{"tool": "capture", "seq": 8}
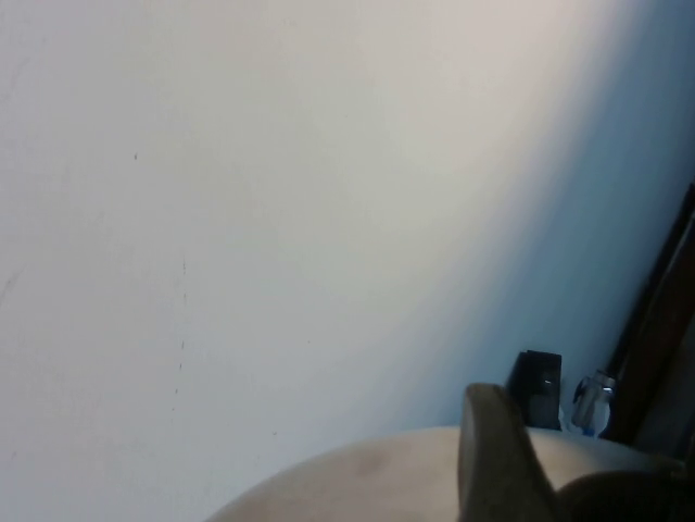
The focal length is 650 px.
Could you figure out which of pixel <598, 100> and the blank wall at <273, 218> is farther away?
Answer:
Pixel <598, 100>
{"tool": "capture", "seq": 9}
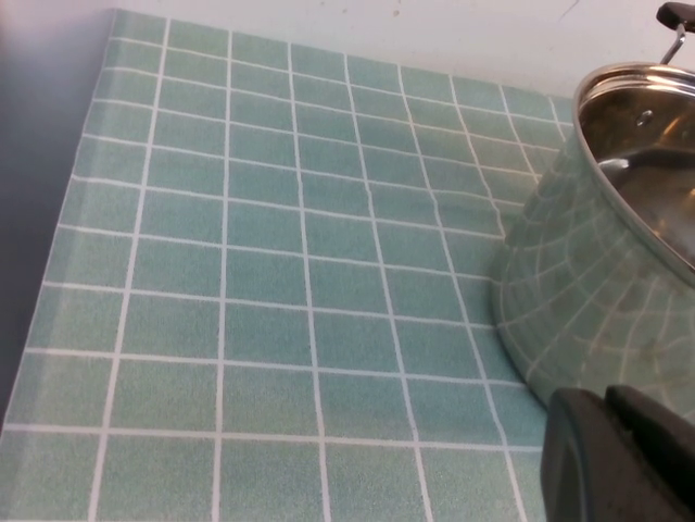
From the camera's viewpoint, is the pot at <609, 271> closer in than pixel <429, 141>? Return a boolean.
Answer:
True
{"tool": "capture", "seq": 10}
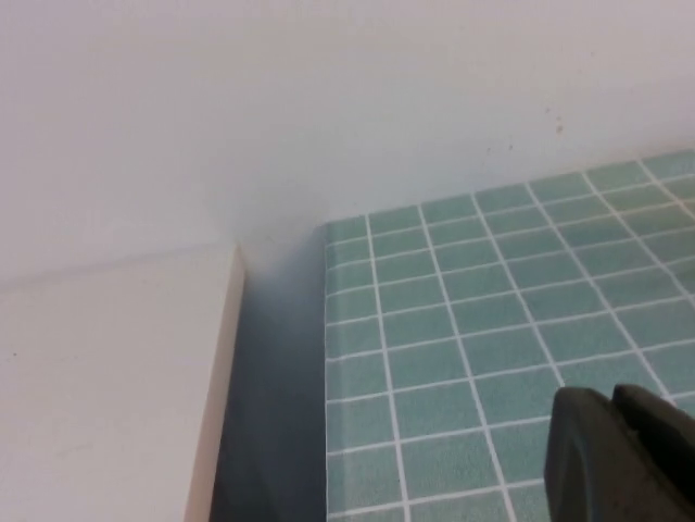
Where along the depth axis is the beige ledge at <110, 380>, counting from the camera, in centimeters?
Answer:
Around 52.0 cm
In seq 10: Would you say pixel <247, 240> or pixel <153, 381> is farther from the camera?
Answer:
Pixel <247, 240>
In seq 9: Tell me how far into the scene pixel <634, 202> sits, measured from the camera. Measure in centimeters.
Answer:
Around 46.9 cm
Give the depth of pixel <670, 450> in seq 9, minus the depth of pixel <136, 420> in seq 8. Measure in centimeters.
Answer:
-35.9 cm
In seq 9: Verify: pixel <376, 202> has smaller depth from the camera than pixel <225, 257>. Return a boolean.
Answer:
False
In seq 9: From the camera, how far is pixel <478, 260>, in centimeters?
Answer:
Around 46.0 cm
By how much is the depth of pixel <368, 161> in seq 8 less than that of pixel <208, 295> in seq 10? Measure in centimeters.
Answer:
9.4 cm
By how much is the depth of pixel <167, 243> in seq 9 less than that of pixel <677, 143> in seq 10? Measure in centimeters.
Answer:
22.1 cm
